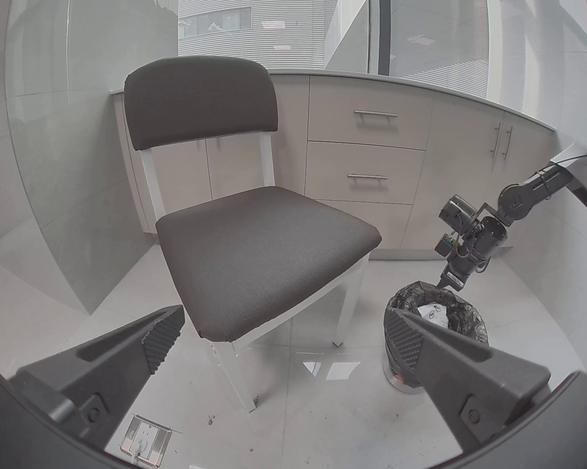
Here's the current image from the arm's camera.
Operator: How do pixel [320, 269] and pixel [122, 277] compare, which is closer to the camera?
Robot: Pixel [320, 269].
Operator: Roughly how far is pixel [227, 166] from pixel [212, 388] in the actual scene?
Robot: Roughly 29in.
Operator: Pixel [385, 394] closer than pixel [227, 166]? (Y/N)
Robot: Y.
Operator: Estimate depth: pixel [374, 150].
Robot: Roughly 28in.
